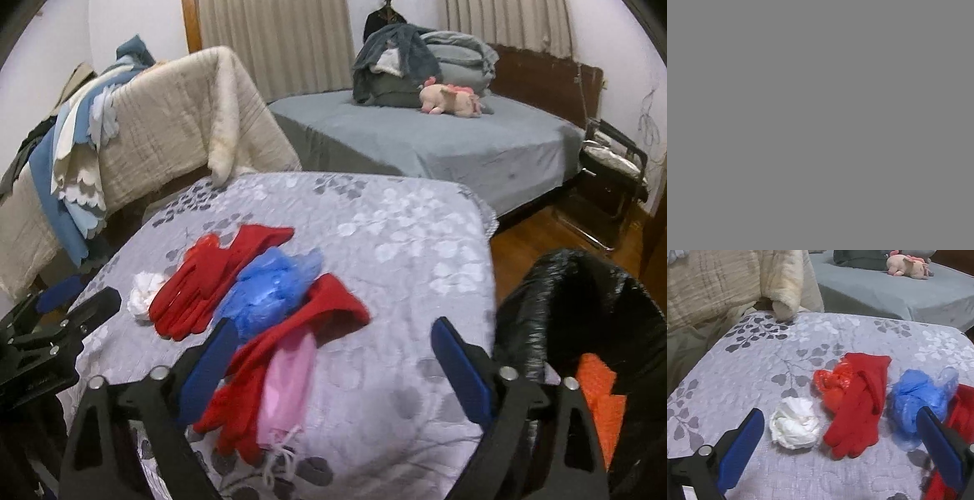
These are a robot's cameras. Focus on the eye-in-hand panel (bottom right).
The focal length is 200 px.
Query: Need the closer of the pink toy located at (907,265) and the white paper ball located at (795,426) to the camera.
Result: the white paper ball
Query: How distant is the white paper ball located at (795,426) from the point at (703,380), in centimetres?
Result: 19.5 centimetres
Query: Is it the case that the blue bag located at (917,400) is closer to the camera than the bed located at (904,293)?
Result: yes
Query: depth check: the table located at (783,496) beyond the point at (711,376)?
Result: no
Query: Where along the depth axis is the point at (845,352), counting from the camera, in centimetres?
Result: 33.8 centimetres
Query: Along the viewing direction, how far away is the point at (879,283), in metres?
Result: 0.850 metres
